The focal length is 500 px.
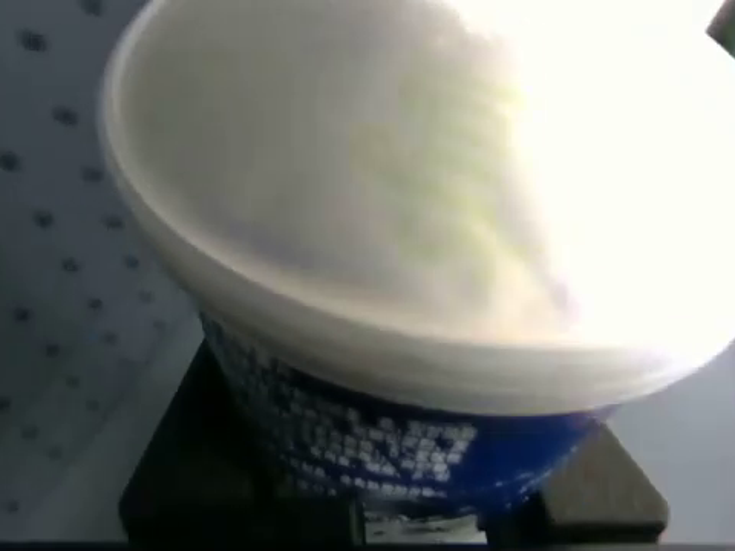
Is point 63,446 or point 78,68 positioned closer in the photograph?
point 78,68

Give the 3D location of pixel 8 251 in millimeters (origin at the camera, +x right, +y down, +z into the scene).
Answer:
(-116, -8, 152)

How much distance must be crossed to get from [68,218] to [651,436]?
0.272 meters

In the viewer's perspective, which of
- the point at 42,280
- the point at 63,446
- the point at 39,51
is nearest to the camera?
the point at 39,51

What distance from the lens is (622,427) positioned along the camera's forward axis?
0.828 ft

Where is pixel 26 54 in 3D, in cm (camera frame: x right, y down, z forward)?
(-9.8, -6.4, 13.7)

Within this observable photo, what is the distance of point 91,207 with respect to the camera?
18.0cm

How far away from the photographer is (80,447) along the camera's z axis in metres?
0.224

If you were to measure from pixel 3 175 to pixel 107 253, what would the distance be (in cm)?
5.8

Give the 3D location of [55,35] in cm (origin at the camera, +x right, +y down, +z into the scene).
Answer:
(-9.3, -7.2, 14.3)

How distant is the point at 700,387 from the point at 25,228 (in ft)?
1.020

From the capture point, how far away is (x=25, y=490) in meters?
0.200

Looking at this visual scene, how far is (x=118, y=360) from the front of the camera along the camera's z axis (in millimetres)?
231

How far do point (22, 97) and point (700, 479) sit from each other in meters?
0.306

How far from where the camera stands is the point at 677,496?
233mm

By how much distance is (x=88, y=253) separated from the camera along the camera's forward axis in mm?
186

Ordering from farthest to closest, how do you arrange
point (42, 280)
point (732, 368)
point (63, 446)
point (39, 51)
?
point (732, 368)
point (63, 446)
point (42, 280)
point (39, 51)

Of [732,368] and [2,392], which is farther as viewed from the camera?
[732,368]

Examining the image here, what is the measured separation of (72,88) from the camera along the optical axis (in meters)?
0.155

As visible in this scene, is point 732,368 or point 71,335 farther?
point 732,368

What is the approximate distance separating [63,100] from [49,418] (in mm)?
132

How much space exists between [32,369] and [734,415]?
1.042 feet

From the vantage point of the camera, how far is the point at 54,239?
168mm
